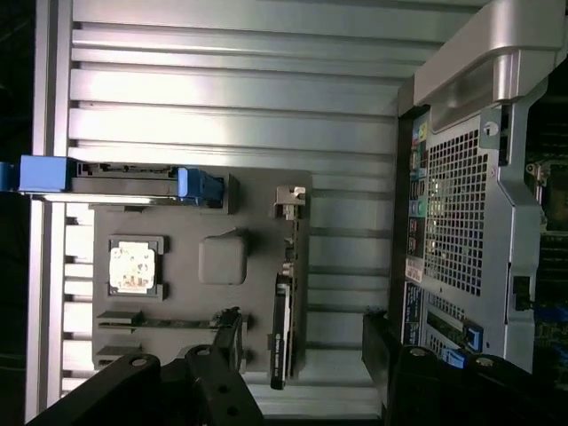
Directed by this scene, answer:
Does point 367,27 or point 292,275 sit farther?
point 367,27

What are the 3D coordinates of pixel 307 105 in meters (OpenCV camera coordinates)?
(0.025, -0.116, 0.360)

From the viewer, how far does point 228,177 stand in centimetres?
31.6

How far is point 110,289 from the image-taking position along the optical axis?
1.122 feet

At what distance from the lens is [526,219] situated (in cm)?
19.5

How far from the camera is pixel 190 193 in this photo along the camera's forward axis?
7.87 inches

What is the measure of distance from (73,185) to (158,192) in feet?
0.166

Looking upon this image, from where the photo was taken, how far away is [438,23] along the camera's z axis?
14.04 inches

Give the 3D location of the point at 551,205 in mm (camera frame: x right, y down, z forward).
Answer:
(268, -12, 345)

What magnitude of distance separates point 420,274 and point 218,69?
0.282m

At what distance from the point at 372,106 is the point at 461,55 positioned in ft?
0.440

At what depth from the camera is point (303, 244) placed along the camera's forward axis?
0.359m

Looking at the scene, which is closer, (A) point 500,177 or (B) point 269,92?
(A) point 500,177

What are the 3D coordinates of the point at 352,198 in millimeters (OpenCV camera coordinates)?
(72, -20, 363)

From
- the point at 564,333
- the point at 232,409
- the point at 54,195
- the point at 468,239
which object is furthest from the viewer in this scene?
the point at 564,333

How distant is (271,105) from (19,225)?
1179 millimetres

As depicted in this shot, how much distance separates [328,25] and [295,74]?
0.062 m

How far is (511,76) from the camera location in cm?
20.0

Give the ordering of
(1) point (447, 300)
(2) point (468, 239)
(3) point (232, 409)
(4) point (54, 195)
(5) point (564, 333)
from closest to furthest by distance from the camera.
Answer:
(3) point (232, 409) < (4) point (54, 195) < (2) point (468, 239) < (1) point (447, 300) < (5) point (564, 333)

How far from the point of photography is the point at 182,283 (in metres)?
0.355

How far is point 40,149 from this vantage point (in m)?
0.357

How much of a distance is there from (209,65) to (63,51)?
0.153 m

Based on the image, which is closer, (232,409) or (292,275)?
(232,409)
